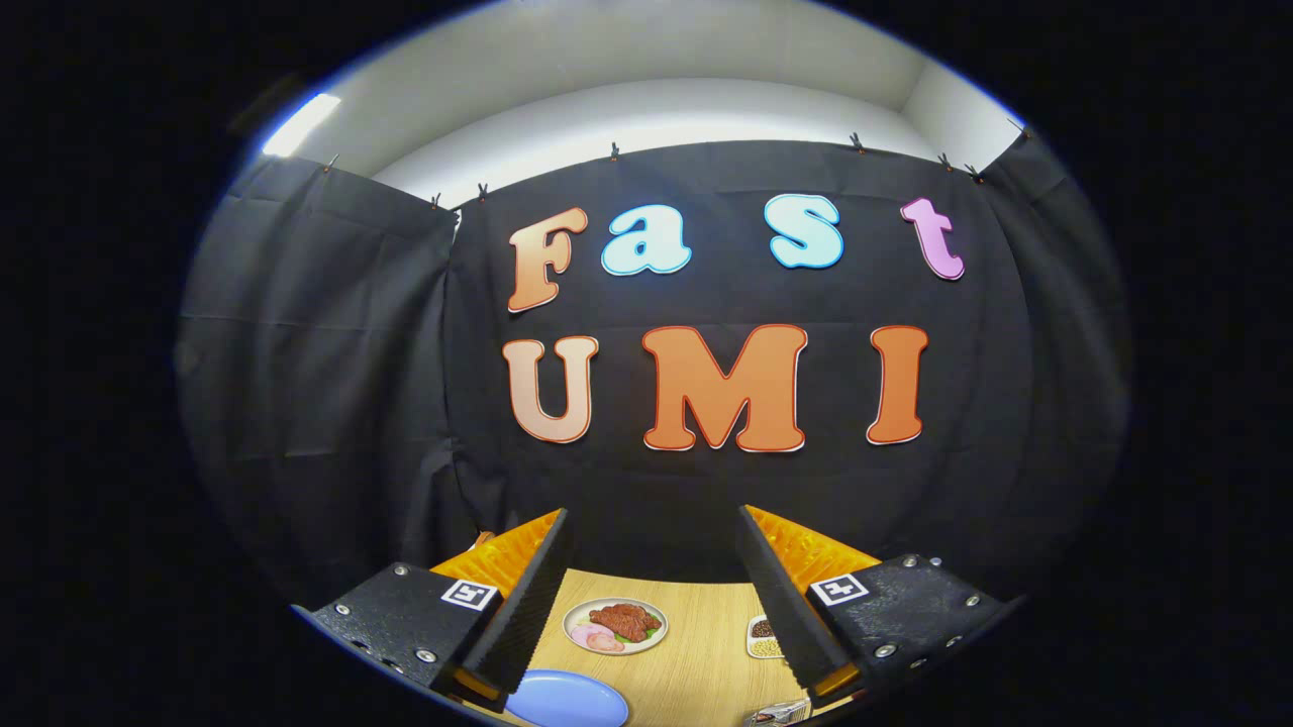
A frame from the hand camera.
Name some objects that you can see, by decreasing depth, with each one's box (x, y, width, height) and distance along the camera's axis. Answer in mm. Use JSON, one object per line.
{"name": "orange letter", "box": [508, 208, 80, 105], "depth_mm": 838}
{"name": "orange letter", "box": [502, 336, 96, 107], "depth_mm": 835}
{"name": "blue letter", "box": [602, 205, 89, 71], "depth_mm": 745}
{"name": "orange letter", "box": [642, 325, 165, 127], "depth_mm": 662}
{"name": "blue letter", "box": [764, 194, 79, 75], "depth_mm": 639}
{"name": "orange letter", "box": [867, 326, 61, 119], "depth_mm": 578}

